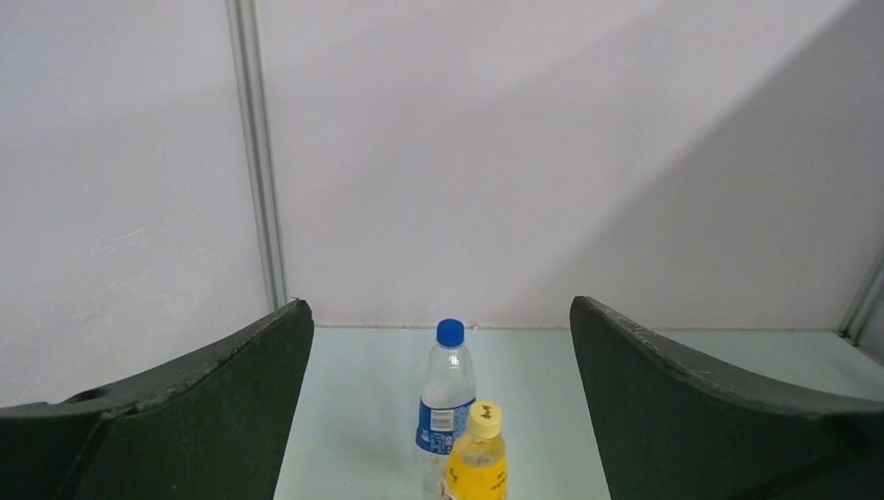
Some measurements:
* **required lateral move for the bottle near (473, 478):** right
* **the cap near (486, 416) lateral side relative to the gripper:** right
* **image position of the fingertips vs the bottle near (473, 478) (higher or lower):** higher
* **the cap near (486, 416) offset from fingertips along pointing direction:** 55 mm
